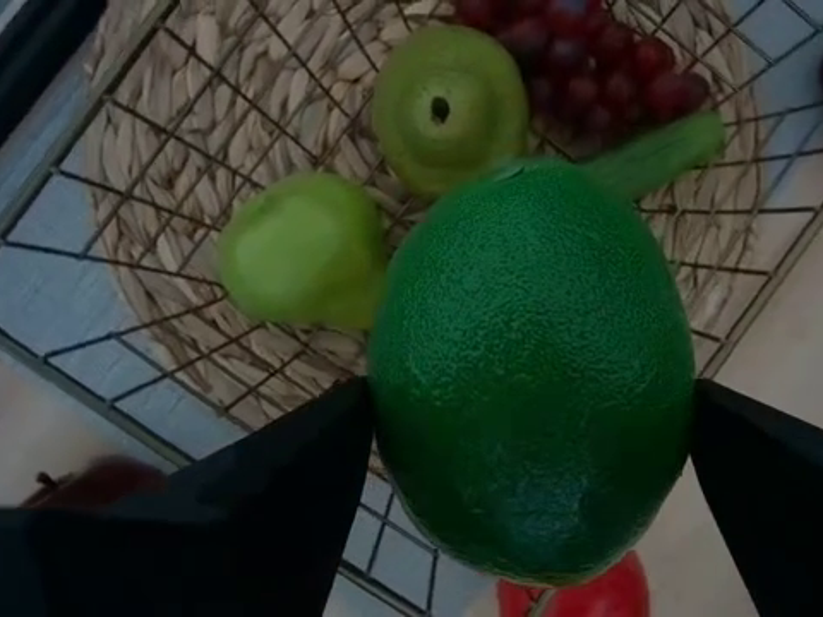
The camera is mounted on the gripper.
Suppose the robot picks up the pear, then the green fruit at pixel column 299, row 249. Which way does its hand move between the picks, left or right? left
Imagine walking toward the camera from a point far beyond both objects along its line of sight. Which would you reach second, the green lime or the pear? the green lime
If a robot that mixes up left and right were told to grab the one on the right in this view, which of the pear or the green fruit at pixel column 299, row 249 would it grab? the green fruit
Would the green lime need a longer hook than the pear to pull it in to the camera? no
